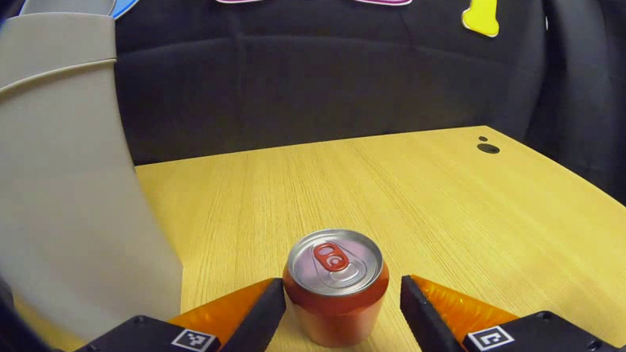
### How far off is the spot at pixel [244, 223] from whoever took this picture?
33.0 centimeters.

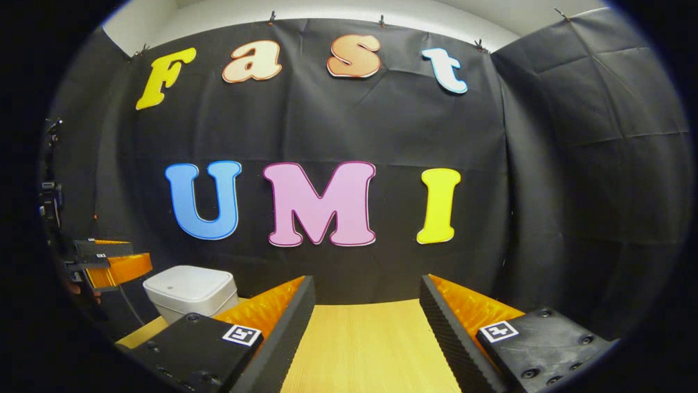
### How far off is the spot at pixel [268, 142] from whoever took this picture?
62.7 centimeters.

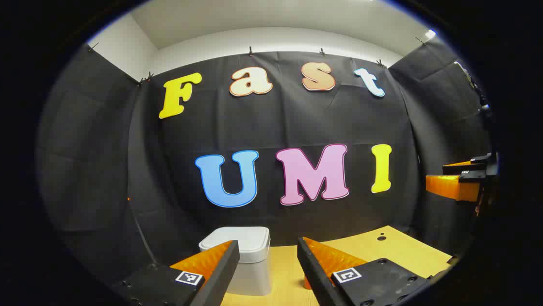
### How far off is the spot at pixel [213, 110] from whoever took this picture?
77.1 centimeters.

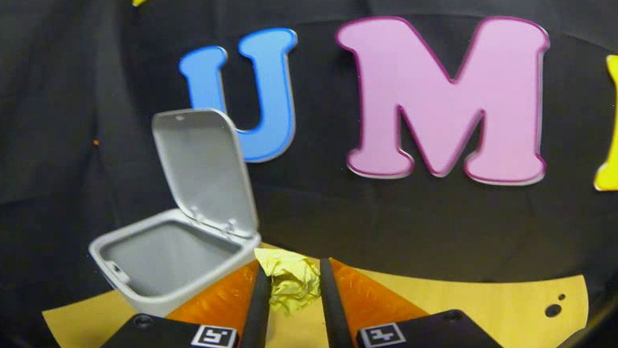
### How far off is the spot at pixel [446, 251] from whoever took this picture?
43.1 centimeters.

